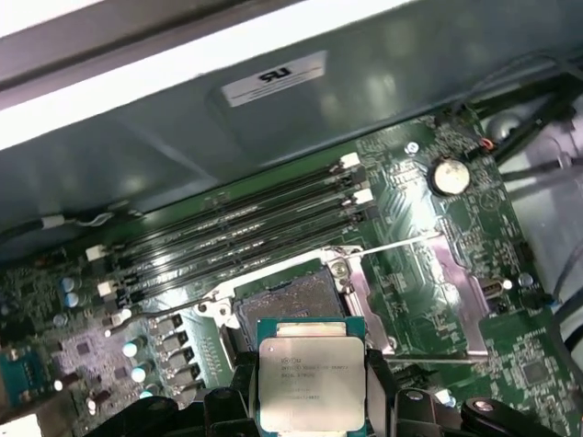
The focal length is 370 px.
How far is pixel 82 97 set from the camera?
0.211 ft

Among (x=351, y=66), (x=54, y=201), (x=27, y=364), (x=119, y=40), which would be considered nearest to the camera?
(x=119, y=40)

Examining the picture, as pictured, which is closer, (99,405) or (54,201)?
(54,201)

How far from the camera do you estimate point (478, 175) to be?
21.4 centimetres

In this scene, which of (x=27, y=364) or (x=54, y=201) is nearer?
(x=54, y=201)

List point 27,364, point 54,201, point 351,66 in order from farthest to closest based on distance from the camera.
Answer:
1. point 27,364
2. point 54,201
3. point 351,66

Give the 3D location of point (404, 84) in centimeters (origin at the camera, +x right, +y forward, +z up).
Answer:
(4.7, 15.2, 5.6)

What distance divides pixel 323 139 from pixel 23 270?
192mm

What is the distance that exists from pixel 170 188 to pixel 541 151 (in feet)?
0.743

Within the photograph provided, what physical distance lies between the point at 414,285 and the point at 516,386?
83mm

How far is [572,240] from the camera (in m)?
0.225

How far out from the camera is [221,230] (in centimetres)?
21.1

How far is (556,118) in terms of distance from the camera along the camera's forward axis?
232 millimetres

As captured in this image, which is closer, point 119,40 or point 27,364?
point 119,40

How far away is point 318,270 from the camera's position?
209 mm

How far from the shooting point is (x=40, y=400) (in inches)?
7.76

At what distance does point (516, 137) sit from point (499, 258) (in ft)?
0.247

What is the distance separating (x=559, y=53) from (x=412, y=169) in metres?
0.094

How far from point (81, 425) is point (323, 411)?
0.510 feet

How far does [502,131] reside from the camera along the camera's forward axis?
0.229 metres

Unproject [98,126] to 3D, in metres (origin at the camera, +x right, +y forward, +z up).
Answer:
(-0.051, 0.095, 0.024)

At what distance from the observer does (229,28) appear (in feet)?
0.211

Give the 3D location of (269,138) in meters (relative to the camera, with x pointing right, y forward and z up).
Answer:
(-0.010, 0.162, 0.035)
